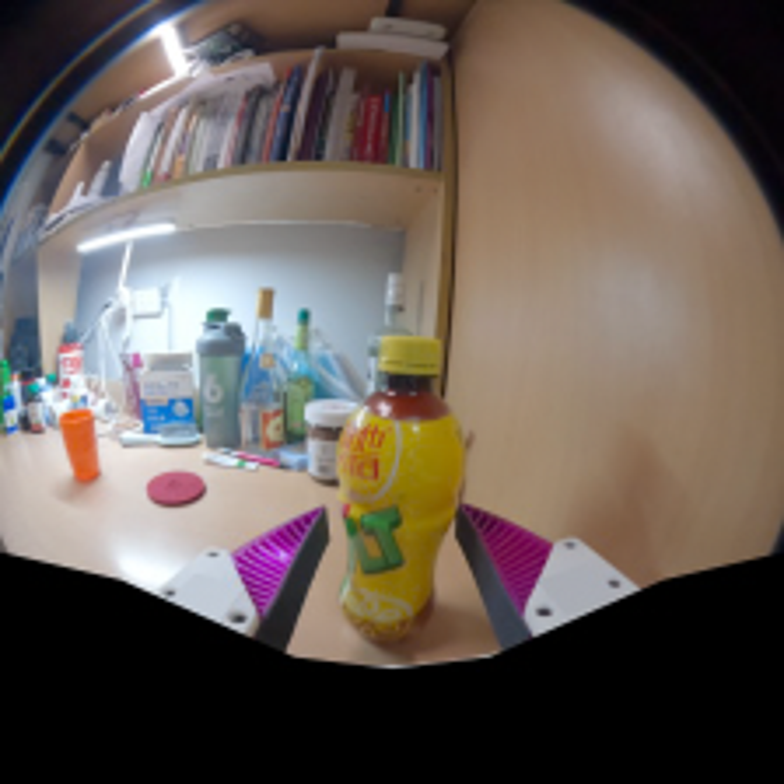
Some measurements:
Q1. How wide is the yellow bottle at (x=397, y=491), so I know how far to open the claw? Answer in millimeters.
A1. 56 mm wide.

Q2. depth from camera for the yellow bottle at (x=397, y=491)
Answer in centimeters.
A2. The yellow bottle at (x=397, y=491) sits about 13 cm away.

